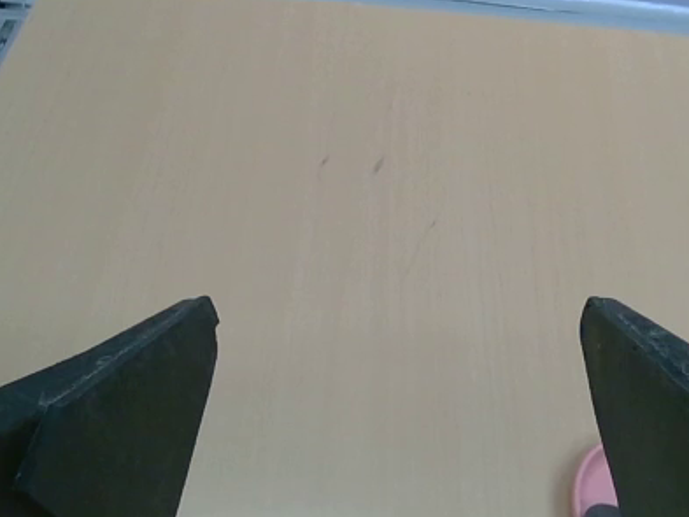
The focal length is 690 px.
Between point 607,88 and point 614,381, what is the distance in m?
0.393

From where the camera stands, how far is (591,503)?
31.1cm

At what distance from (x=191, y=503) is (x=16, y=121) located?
26.8 cm

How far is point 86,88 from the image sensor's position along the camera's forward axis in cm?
46.1

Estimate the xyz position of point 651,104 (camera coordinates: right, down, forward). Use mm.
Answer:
(215, -108, 457)

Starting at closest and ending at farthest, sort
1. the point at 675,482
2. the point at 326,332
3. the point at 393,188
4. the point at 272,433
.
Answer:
1. the point at 675,482
2. the point at 272,433
3. the point at 326,332
4. the point at 393,188

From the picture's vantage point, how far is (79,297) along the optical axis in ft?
1.241

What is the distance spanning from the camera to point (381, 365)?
355mm

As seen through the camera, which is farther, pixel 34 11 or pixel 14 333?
pixel 34 11

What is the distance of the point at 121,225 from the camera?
40.3cm

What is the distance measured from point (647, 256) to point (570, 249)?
47 millimetres

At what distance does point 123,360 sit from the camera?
0.112 metres

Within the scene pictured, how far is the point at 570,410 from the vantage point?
1.117ft

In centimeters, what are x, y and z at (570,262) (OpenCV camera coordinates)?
(13.2, 0.2, 38.8)

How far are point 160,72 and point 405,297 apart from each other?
232 mm

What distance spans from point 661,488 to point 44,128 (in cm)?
42.9

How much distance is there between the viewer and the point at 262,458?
1.087 feet

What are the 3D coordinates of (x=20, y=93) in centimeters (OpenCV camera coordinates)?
(-20.6, -10.6, 46.0)

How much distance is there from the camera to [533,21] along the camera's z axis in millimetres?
504

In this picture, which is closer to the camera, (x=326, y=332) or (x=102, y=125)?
(x=326, y=332)

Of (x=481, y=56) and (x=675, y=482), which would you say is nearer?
(x=675, y=482)

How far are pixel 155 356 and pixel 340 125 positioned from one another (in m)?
0.340

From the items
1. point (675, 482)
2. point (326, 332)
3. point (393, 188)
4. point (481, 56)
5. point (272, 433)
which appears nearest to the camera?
point (675, 482)
